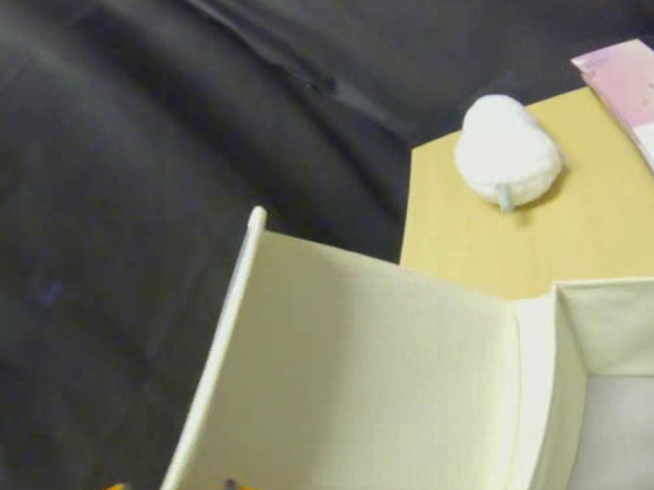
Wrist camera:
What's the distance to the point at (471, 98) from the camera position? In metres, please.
0.748m.
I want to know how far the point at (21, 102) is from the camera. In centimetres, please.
43.9cm.
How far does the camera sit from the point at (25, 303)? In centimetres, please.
38.1cm.
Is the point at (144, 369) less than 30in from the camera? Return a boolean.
True
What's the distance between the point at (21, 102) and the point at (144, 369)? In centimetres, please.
44.8cm.
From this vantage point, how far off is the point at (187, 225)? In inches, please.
21.2in.
